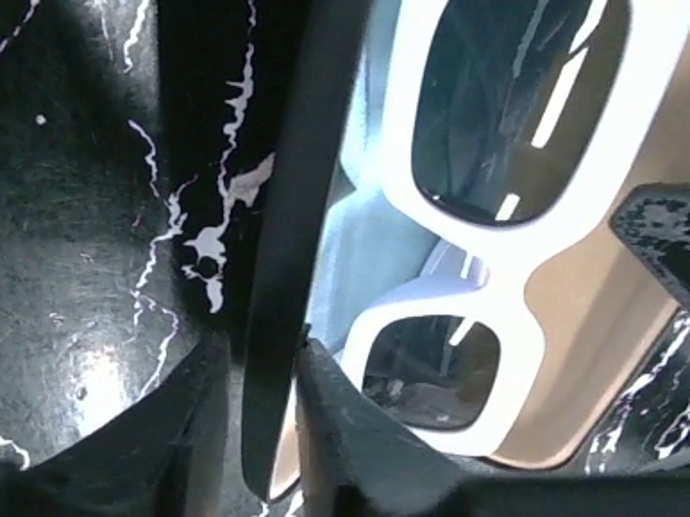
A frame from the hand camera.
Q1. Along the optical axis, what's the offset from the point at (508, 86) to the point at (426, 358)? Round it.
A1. roughly 4 cm

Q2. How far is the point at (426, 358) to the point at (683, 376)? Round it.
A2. roughly 24 cm

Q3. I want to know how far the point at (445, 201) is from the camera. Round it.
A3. roughly 14 cm

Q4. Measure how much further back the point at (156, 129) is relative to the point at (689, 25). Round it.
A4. roughly 3 cm

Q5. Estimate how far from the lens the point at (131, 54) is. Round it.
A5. roughly 13 cm

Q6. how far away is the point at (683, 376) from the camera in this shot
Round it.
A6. roughly 36 cm

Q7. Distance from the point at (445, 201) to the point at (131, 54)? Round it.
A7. roughly 7 cm

